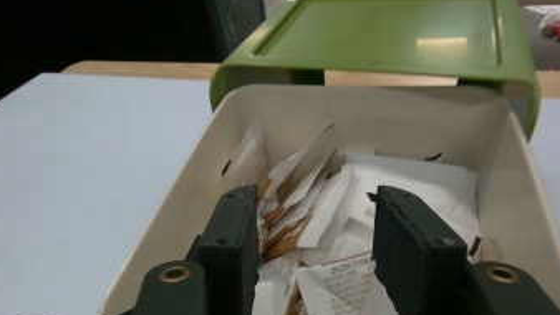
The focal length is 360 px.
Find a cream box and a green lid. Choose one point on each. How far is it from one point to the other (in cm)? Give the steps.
Cream box: pixel (178, 209), depth: about 14.7 cm
Green lid: pixel (385, 35), depth: about 19.2 cm
Difference in the image plane: about 13.3 cm
Depth difference = 19.2 - 14.7 = 4.5 cm
Distance = sqrt(difference in the image plane^2 + depth difference^2) = sqrt(13.3^2 + 4.5^2) = 14.0 cm
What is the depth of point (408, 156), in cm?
19.2
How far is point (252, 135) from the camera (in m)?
0.194
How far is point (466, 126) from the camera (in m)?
0.173
